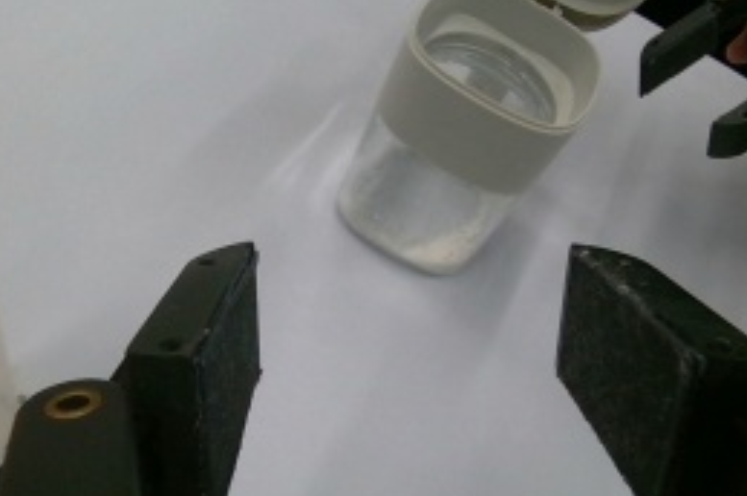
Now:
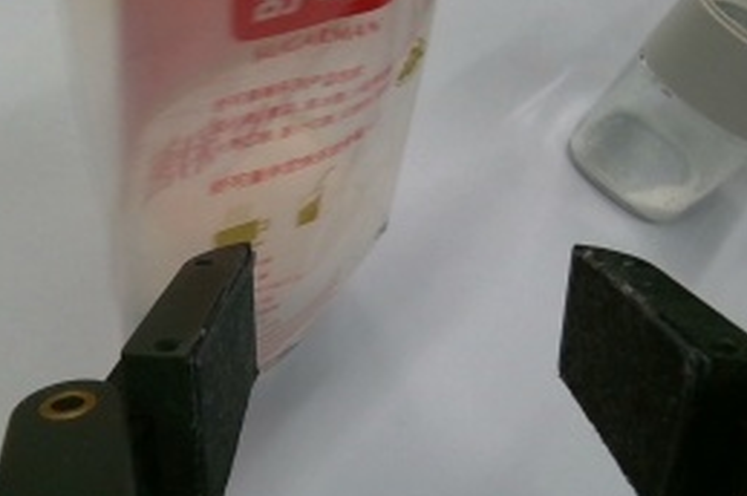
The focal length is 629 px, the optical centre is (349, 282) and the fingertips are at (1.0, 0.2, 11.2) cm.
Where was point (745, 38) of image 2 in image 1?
[469, 94]
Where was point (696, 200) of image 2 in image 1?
[477, 248]
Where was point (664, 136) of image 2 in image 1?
[434, 184]
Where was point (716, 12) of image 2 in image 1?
[437, 66]
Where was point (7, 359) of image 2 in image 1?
out of view
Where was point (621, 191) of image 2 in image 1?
[399, 249]
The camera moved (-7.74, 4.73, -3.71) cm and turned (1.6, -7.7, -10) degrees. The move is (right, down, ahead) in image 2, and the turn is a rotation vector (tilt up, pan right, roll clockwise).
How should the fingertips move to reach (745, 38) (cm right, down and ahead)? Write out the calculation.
Same point in image 1: (469, 94)
Lens distortion: small
Without the rotation = (469, 94) rotated by (-1.6, 7.7, 10) degrees = (589, 138)
Shift in x = 589 - 745 = -156 px
Pixels from centre = 589 - 349 = 240 px
Depth = (focal length * move right - pixels from centre * move ahead) / shift = (629 * (-7.74) - 240 * (-3.71)) / (-156) = (-4868.46 - (-890.4)) / (-156) = -3978.06 / (-156) = 25.5 cm
Right of the camera ~ 16.3 cm
Down from the camera ~ -10.0 cm
From the fingertips = (right, down, depth) - fingertips = (16.3, -10.0, 25.5) - (1.0, 0.2, 11.2) = (15.3, -10.2, 14.3) cm
Is that point where the fingertips would close? no
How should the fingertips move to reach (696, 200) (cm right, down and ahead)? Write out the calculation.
Same point in image 1: (477, 248)
Lens distortion: small
Without the rotation = (477, 248) rotated by (-1.6, 7.7, 10) degrees = (570, 296)
Shift in x = 570 - 696 = -126 px
Pixels from centre = 570 - 349 = 221 px
Depth = (focal length * move right - pixels from centre * move ahead) / shift = (629 * (-7.74) - 221 * (-3.71)) / (-126) = (-4868.46 - (-819.91)) / (-126) = -4048.55 / (-126) = 32.1 cm
Right of the camera ~ 17.9 cm
Down from the camera ~ -4.3 cm
From the fingertips = (right, down, depth) - fingertips = (17.9, -4.3, 32.1) - (1.0, 0.2, 11.2) = (16.9, -4.5, 20.9) cm
Is that point where the fingertips would close? no
